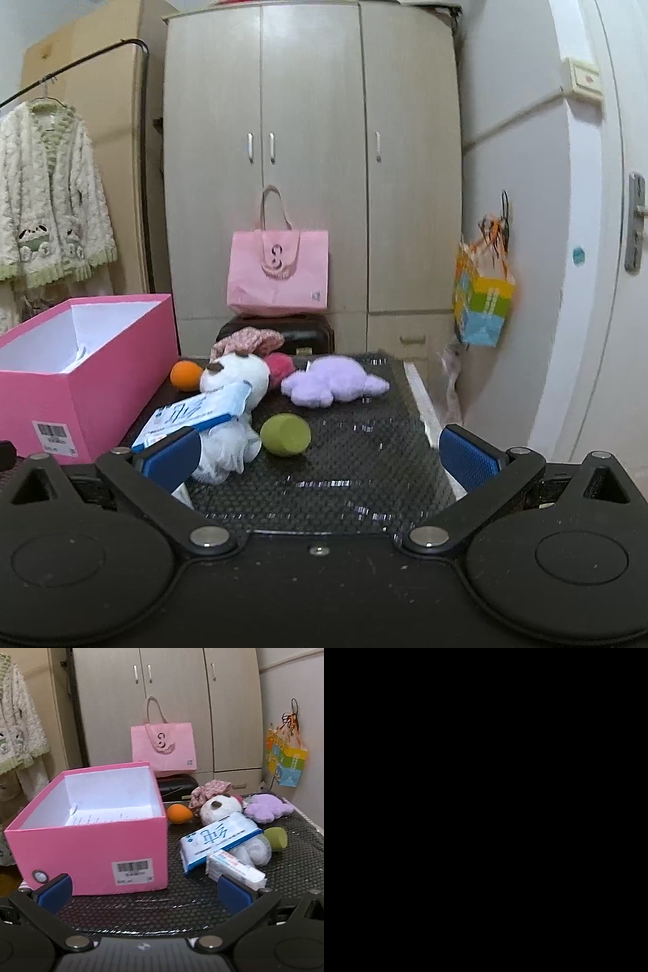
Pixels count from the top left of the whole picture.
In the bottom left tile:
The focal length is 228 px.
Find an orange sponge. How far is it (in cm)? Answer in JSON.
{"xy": [179, 814], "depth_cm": 43.7}
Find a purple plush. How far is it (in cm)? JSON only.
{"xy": [267, 808], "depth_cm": 39.9}
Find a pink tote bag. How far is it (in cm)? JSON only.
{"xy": [164, 747], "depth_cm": 107.8}
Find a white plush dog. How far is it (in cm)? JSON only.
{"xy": [223, 808], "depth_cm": 37.7}
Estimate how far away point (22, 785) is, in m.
1.21
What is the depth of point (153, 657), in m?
0.96
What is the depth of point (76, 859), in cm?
26.8
